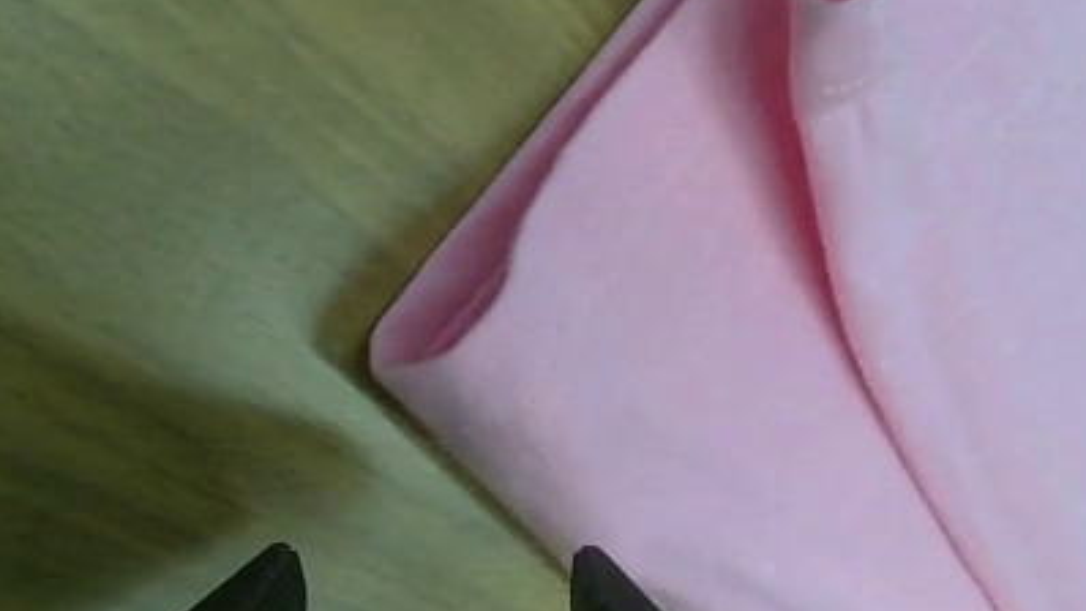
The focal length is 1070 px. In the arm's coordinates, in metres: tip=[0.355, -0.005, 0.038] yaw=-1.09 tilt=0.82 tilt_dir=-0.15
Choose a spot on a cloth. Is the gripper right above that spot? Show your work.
Cloth: pixel (896, 304)
Spot straight below the gripper: (356, 526)
Gap right in the image ≈ 0.122 m
Gap up in the image ≈ 0.028 m
Image right, in the arm's axes = (cos(yaw), sin(yaw)) = (cos(-1.09), sin(-1.09)) = (0.462, -0.887)
Image up, in the arm's axes = (-sin(yaw), cos(yaw)) = (0.887, 0.462)
Move = gap right × image right + gap up × image up = 0.122 × (0.462, -0.887) + 0.028 × (0.887, 0.462) = (0.081, -0.095) m
Target = tip + move = (0.355, -0.005) + (0.081, -0.095) = (0.436, -0.100) m
Length of the move = √(0.081² + (-0.095)²) = 0.125 m
Lined up (within 0.02 m)? 0.125 ≥ 0.02, so no
